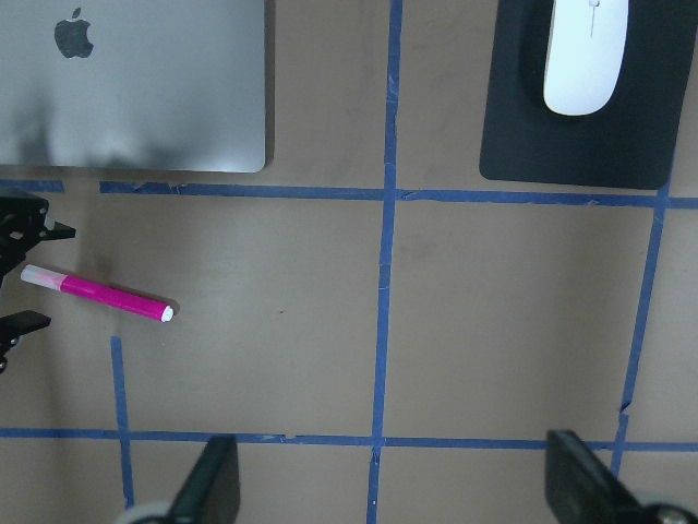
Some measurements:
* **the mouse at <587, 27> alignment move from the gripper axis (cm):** 16.8 right, 21.1 up
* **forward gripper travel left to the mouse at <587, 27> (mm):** 253
